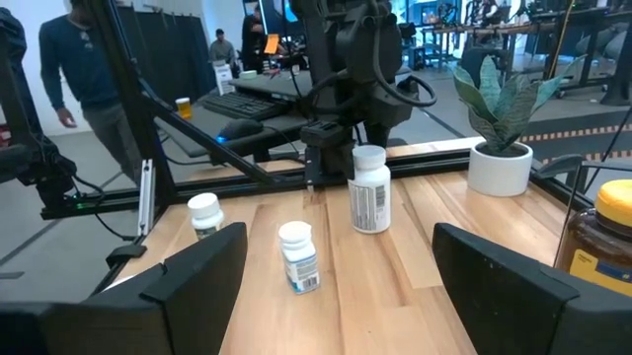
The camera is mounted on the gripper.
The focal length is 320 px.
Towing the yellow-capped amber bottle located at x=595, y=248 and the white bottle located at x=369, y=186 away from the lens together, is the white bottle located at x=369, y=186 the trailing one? no
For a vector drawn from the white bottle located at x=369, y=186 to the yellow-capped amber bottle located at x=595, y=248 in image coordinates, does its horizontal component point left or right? right
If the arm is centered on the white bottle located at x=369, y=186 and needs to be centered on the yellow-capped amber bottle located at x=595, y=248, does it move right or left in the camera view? right
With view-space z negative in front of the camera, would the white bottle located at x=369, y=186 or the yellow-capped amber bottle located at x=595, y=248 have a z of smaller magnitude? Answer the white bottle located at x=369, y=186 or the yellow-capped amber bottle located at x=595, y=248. the yellow-capped amber bottle
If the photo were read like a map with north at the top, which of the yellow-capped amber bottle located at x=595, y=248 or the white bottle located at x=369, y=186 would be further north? the white bottle
